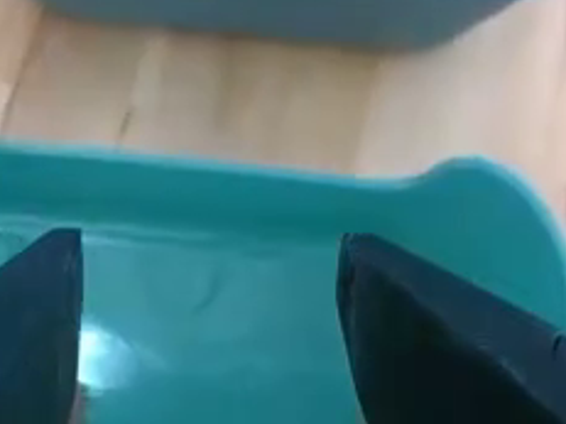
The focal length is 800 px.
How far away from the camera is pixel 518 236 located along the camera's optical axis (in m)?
0.233

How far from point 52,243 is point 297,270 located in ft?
0.646

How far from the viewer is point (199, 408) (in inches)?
10.85

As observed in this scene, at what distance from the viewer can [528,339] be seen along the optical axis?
3.13 inches

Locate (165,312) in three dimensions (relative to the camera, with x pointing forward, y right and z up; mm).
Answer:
(280, -42, -35)

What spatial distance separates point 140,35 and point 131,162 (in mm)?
79

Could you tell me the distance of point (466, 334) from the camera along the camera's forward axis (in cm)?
7.9

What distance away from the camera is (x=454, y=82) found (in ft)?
1.041

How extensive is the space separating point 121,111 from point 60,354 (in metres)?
0.217

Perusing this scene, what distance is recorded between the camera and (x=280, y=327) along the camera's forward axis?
28.5 cm

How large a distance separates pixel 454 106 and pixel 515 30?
0.042 m

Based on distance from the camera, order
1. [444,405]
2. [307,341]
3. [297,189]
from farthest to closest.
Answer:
[307,341], [297,189], [444,405]

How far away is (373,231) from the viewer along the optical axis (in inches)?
11.03

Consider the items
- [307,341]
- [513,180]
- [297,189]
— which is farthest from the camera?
[307,341]

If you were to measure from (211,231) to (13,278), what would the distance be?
20.0 centimetres

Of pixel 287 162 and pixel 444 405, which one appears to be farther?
pixel 287 162

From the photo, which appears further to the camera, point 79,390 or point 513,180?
point 79,390

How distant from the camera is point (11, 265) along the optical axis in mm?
89

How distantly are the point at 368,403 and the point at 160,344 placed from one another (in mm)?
185

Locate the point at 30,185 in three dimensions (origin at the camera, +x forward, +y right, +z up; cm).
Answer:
(25.6, -8.4, 0.9)

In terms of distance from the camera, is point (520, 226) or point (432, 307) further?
point (520, 226)

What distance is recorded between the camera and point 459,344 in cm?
7.9

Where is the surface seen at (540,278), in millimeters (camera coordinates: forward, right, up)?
(232, 68, -17)
